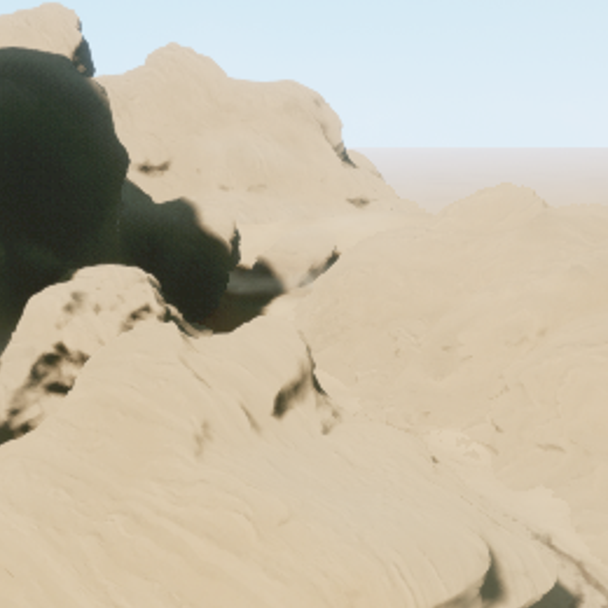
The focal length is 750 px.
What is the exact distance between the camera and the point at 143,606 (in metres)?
25.6

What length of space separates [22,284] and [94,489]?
34.6 meters

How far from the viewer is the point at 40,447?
33.9 m

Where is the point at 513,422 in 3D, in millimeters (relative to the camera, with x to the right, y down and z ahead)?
(13185, 8196, 52399)

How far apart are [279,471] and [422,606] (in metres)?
8.67

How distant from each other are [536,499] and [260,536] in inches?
985

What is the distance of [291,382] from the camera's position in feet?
134

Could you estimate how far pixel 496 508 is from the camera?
157 ft

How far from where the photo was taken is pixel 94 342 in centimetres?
5142

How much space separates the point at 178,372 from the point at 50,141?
133ft

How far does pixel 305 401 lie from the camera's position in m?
41.3

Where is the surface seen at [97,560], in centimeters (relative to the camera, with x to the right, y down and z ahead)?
(-822, 1020, 2788)

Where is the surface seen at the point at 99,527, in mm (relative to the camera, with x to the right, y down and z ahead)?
(-8390, 9146, 28991)

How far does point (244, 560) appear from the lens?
27.2m

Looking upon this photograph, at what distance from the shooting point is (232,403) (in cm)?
3634

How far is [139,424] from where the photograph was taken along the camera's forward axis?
34.5 meters

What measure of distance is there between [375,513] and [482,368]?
29.8m
